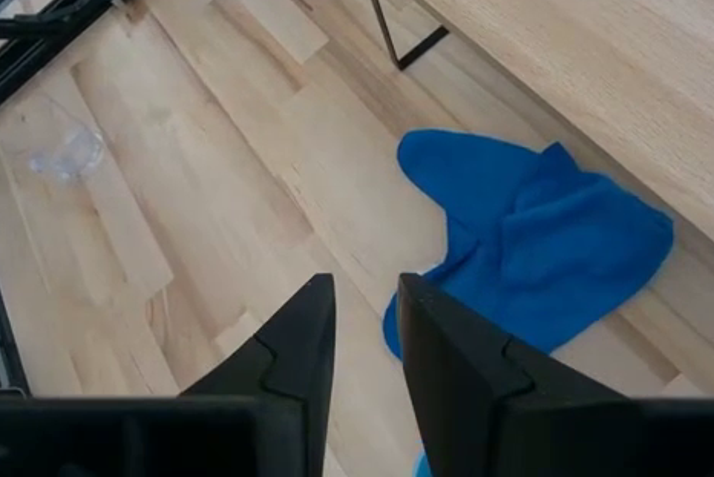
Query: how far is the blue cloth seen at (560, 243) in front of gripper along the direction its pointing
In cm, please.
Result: 23.2 cm
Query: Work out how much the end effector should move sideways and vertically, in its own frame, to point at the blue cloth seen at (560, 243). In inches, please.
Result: right 6.2 in; down 3.7 in
